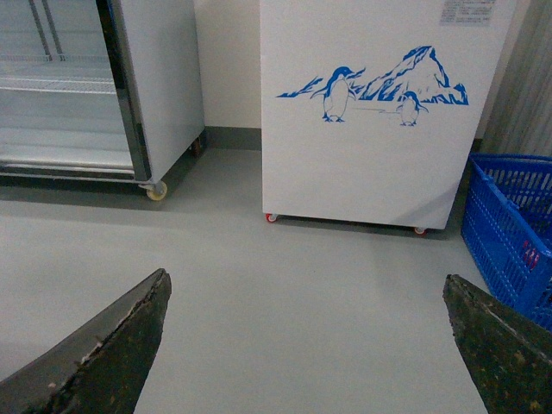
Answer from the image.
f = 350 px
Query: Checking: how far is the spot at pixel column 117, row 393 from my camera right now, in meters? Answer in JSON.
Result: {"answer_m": 0.075}
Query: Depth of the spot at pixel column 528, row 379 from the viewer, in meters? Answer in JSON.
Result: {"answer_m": 0.071}
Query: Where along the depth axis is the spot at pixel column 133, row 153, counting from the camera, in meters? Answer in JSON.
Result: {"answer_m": 0.922}
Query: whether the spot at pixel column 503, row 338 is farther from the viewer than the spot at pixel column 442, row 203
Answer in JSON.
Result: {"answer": false}
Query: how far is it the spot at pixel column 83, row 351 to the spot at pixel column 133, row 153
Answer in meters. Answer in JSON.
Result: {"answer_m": 0.941}
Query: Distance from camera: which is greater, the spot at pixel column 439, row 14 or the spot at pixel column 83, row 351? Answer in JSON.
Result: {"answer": "spot at pixel column 439, row 14"}
